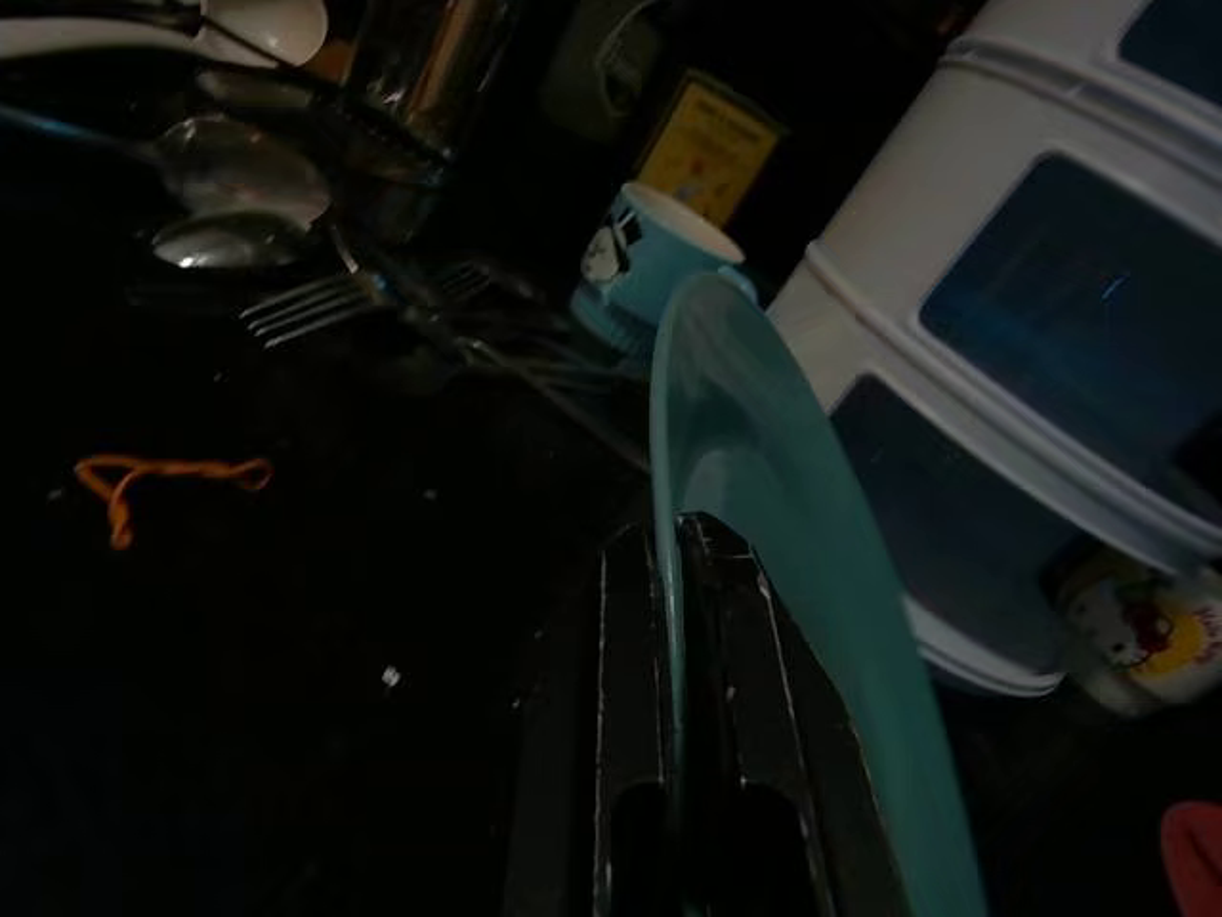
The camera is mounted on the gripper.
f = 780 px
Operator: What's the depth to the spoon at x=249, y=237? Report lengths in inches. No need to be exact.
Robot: Depth: 13 inches.
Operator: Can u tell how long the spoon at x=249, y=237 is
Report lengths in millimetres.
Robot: Roughly 66 millimetres.
